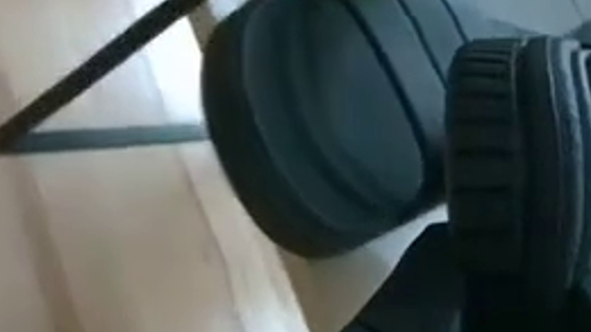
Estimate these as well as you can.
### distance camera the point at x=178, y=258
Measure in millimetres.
Roughly 438 mm from the viewpoint.

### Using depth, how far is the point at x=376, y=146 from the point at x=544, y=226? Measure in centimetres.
Close to 18.5 cm.

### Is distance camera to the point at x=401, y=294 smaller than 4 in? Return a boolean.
True

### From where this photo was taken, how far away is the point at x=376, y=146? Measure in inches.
10.5 in, roughly.

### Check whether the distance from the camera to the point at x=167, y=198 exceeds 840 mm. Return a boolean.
False

